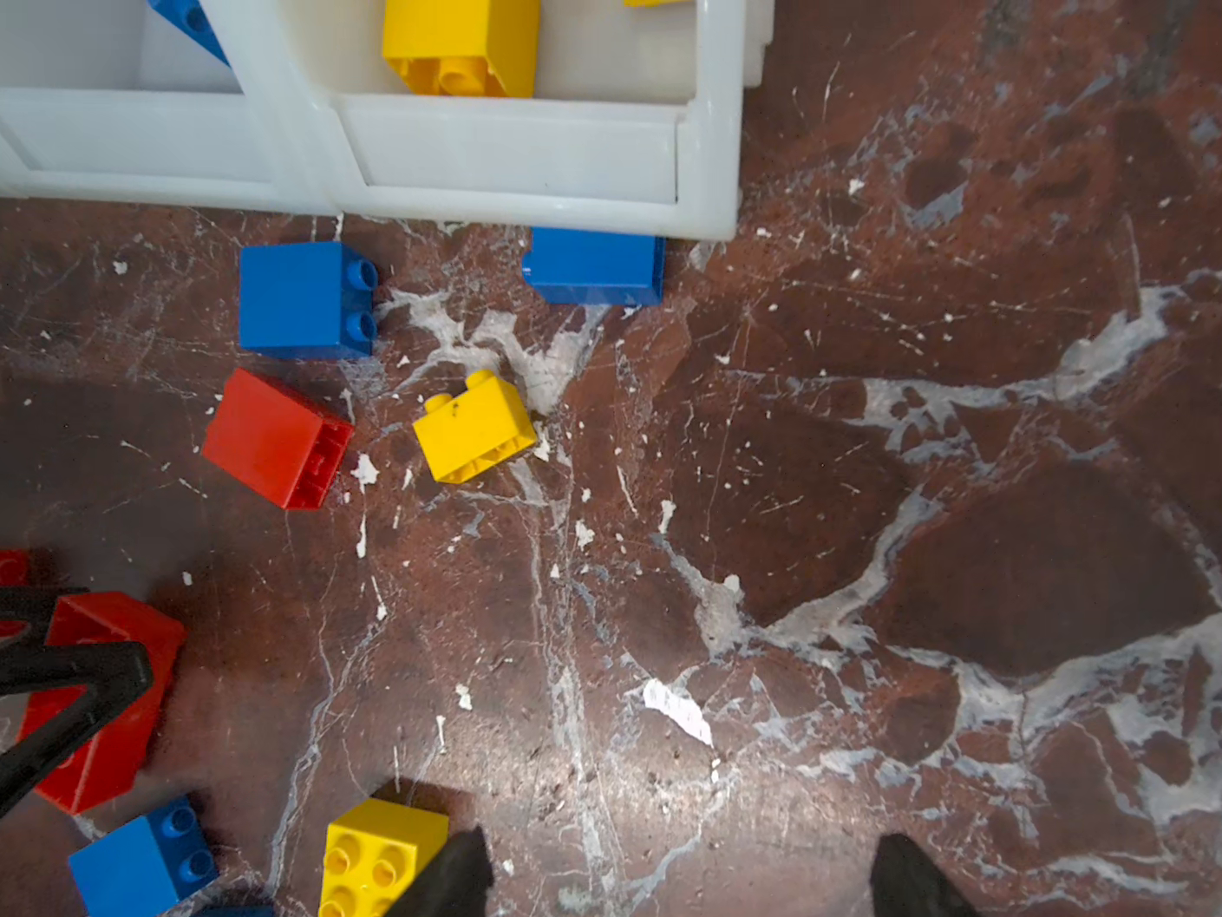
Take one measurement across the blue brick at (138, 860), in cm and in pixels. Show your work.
True size: about 3.2 cm
Edge pixels: (122, 827), (164, 911)
Apparent size = sqrt((164 - 122)^2 + (911 - 827)^2) = 94 px
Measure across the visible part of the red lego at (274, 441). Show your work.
True size: about 3.4 cm
Edge pixels: (251, 488), (298, 394)
Apparent size = sqrt((298 - 251)^2 + (488 - 394)^2) = 105 px
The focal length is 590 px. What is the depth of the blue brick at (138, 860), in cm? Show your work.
Distance = focal length * true size / apparent size = 590 * 3.2 / 94 = 20.1 cm
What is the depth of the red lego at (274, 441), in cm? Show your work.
Distance = focal length * true size / apparent size = 590 * 3.4 / 105 = 19.1 cm
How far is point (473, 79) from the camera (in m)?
0.175
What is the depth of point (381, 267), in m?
0.205
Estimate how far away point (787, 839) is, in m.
0.183
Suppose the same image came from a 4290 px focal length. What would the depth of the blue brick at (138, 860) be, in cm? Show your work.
Distance = focal length * true size / apparent size = 4290 * 3.2 / 94 = 146.0 cm
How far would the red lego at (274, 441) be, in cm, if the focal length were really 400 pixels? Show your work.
Distance = focal length * true size / apparent size = 400 * 3.4 / 105 = 13.0 cm
